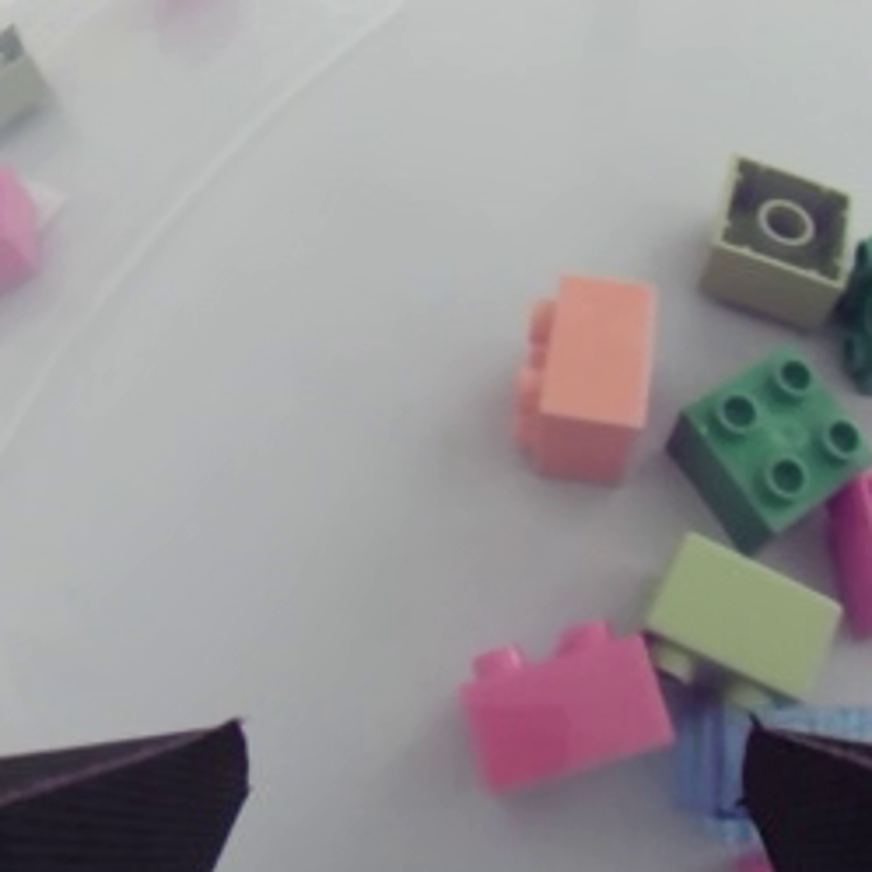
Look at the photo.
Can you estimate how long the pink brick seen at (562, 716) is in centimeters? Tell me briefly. About 3.1 centimetres, I think.
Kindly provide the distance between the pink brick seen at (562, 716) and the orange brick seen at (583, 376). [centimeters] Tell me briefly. About 6.1 centimetres, straight-line.
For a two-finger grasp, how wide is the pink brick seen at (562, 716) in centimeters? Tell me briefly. Around 1.9 centimetres across.
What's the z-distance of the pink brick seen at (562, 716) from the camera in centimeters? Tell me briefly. Approximately 12.6 centimetres.
